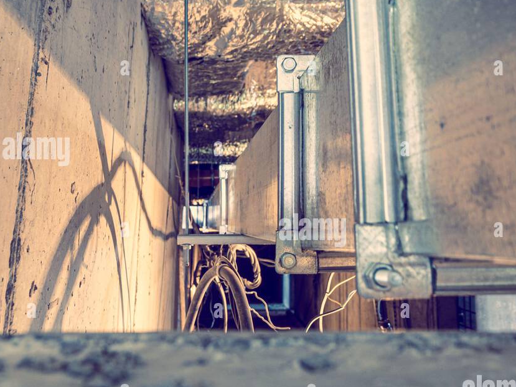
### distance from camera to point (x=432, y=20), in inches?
About 20.3 in from the camera.

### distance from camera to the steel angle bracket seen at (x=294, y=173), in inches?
About 34.2 in from the camera.

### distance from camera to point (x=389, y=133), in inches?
About 21.5 in from the camera.

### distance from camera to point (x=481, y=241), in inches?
About 19.5 in from the camera.

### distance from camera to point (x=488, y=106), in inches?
About 19.0 in from the camera.

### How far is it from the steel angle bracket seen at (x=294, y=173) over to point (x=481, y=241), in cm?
About 45.2 cm.

